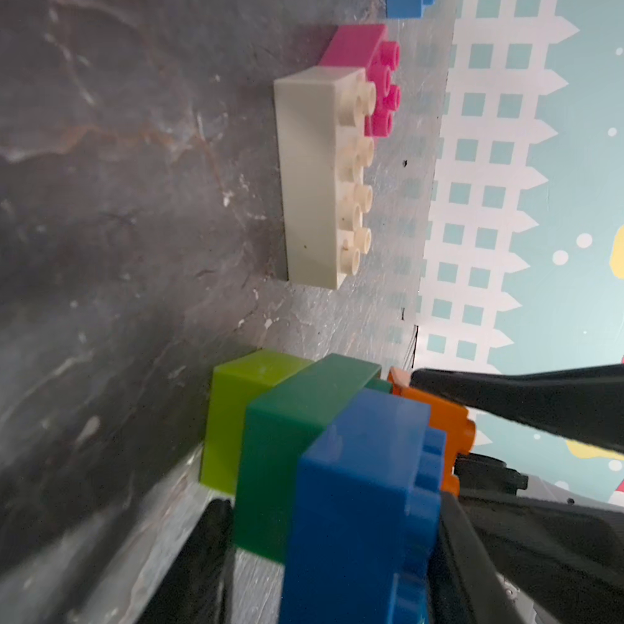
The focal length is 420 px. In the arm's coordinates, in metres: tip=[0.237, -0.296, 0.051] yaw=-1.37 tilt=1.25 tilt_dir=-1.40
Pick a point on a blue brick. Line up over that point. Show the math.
Blue brick: pixel (368, 473)
Spot straight below the gripper: (277, 510)
Offset right in the picture ≈ 0.001 m
Offset up in the picture ≈ 0.020 m
Picture right, in the arm's axes = (cos(yaw), sin(yaw)) = (cos(-1.37), sin(-1.37)) = (0.199, -0.980)
Picture up, in the arm's axes = (-sin(yaw), cos(yaw)) = (0.980, 0.199)
Move = offset right × picture right + offset up × picture up = 0.001 × (0.199, -0.980) + 0.020 × (0.980, 0.199) = (0.020, 0.003) m
Goal = tip + move = (0.237, -0.296) + (0.020, 0.003) = (0.257, -0.293) m
Length of the move = √(0.020² + 0.003²) = 0.02022 m
Lined up to begin with (within 0.02 m)? 0.02022 ≥ 0.02, so no
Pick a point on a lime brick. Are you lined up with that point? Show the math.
Lime brick: pixel (244, 376)
Spot straight below the gripper: (277, 510)
Offset right in the picture ≈ 0.021 m, after correcting for the viewing angle (in raw pixels, the point is left of the landing spot)
Offset up in the picture ≈ 0.017 m
Picture right, in the arm's axes = (cos(yaw), sin(yaw)) = (cos(-1.37), sin(-1.37)) = (0.199, -0.980)
Picture up, in the arm's axes = (-sin(yaw), cos(yaw)) = (0.980, 0.199)
Move = offset right × picture right + offset up × picture up = 0.021 × (0.199, -0.980) + 0.017 × (0.980, 0.199) = (0.021, -0.017) m
Goal = tip + move = (0.237, -0.296) + (0.021, -0.017) = (0.258, -0.313) m
Length of the move = √(0.021² + (-0.017)²) = 0.027 m
Lined up (within 0.02 m)? 0.027 ≥ 0.02, so no
